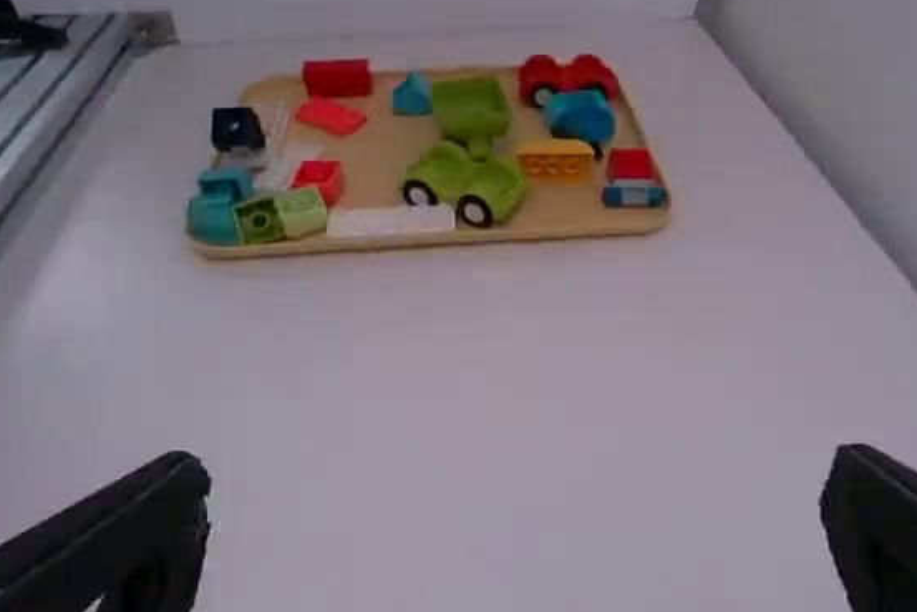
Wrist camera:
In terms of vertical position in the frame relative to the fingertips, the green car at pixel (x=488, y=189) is further up.
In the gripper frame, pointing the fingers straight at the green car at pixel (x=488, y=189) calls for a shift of 0.9 inches to the left and 4.1 inches down.
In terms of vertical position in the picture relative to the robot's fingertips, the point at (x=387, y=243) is further up.
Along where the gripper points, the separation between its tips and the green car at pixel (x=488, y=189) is 15.6 inches.
